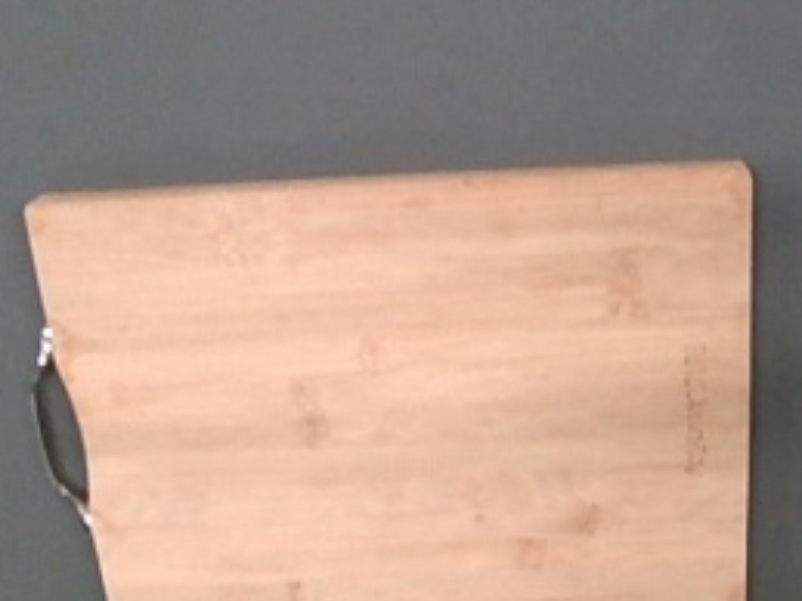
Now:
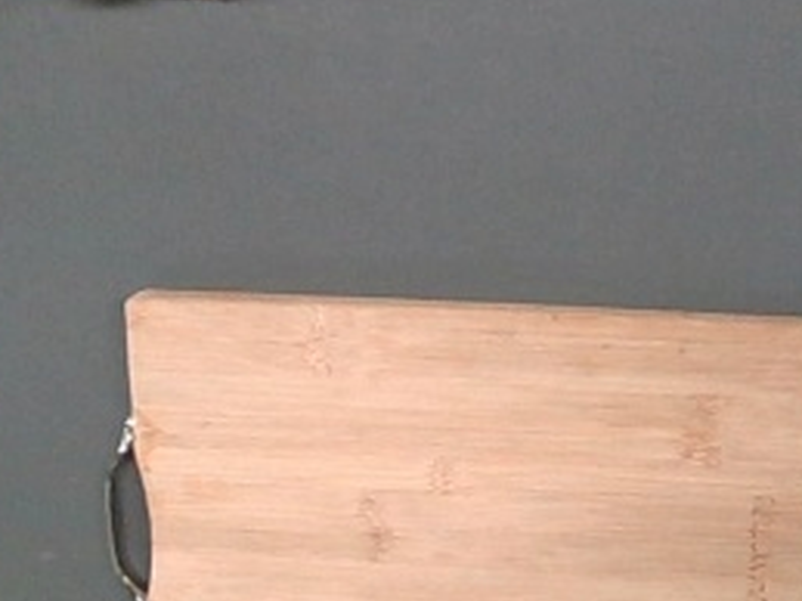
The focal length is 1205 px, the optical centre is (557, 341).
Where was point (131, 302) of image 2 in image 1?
[31, 208]
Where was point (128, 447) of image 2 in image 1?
[48, 358]
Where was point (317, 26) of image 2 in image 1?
out of view
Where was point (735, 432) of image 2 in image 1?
[660, 283]
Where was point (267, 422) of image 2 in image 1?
[187, 319]
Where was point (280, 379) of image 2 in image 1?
[194, 273]
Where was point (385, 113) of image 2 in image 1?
out of view
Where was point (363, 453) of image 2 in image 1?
[288, 341]
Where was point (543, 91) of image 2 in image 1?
out of view
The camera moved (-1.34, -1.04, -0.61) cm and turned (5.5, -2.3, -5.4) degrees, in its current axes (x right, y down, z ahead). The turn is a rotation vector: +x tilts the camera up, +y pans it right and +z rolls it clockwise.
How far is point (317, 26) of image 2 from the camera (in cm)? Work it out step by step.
In image 1: out of view, so can't triangulate
Estimated depth ≈ 53.6 cm
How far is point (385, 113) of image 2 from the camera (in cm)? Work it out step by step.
In image 1: out of view, so can't triangulate
Estimated depth ≈ 54.5 cm
